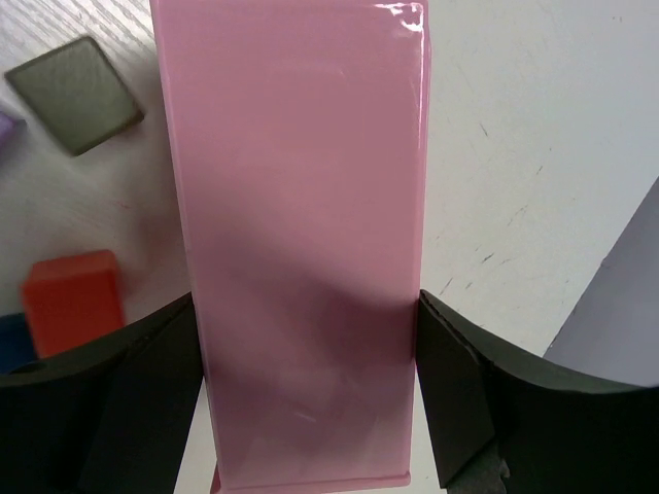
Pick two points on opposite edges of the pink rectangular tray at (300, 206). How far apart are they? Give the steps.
Real size ≈ 7.0 cm
Edges: (185, 247), (421, 247)
Size in the image = 421 − 185 = 236 px
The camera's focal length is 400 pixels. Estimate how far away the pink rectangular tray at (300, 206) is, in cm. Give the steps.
Depth = focal length × real size ÷ size in the image = 400 × 7.0 ÷ 236 = 11.9 cm
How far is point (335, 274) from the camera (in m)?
0.122
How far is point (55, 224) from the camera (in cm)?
16.1
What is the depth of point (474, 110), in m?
0.256
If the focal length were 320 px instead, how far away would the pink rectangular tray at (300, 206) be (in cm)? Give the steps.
Depth = focal length × real size ÷ size in the image = 320 × 7.0 ÷ 236 = 9.5 cm
